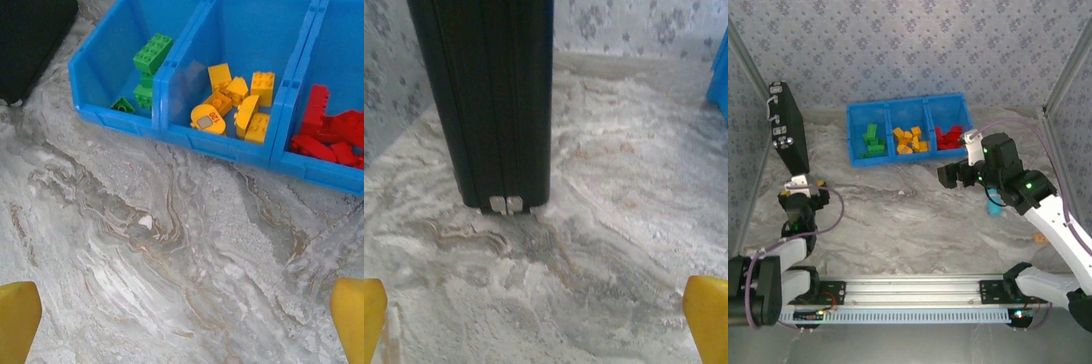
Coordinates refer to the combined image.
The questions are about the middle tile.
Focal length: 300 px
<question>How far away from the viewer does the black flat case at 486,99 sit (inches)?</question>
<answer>6 inches</answer>
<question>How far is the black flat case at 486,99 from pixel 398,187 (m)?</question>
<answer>0.16 metres</answer>
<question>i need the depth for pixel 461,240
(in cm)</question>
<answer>22 centimetres</answer>
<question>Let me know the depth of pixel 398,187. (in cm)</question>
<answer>26 centimetres</answer>
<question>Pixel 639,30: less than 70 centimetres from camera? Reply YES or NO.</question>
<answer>YES</answer>
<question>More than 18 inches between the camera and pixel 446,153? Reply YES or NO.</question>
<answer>NO</answer>
